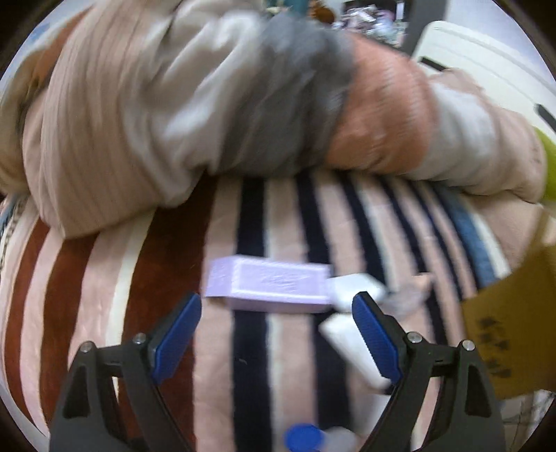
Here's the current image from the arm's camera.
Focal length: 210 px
The vector from point (245,284) to the lilac rectangular box @ (269,286) has a length of 2 cm.
The vector from point (390,83) to point (365,352) has a length of 29 cm.
Looking at point (365,352) and point (203,272), what sits nearer the lens is point (365,352).
Behind point (170,123), at a greater camera distance, sits the lilac rectangular box @ (269,286), by 4 cm.
